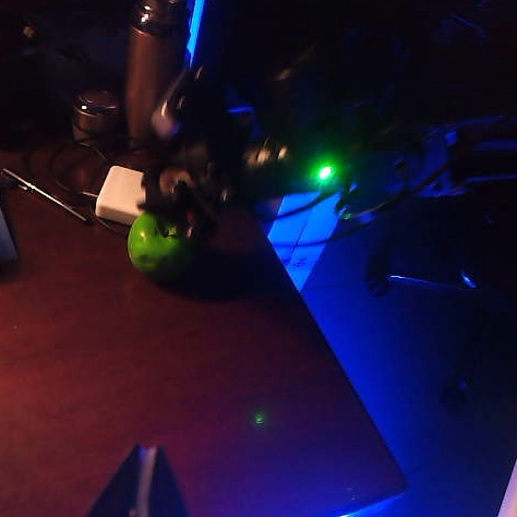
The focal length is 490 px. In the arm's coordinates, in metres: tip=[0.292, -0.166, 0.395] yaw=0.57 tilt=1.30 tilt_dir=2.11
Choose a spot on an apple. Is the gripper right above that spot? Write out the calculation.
Apple: at (160, 248)
Spot straight below the gripper: below the picture
Error right in the picture ≈ 0.000 m
Error up in the picture ≈ 0.342 m
Picture right, in the arm's axes = (cos(yaw), sin(yaw)) = (cos(0.57), sin(0.57)) = (0.842, 0.540)
Picture up, in the arm's axes = (-sin(yaw), cos(yaw)) = (-0.540, 0.842)
Move = error right * picture right + error up * picture up = 0.000 * (0.842, 0.540) + 0.342 * (-0.540, 0.842) = (-0.185, 0.288) m
Goal = tip + move = (0.292, -0.166) + (-0.185, 0.288) = (0.107, 0.122) m
Distance to move = sqrt((-0.185)^2 + 0.288^2) = 0.342 m
Lined up (within 0.02 m)? 0.342 >= 0.02, so no
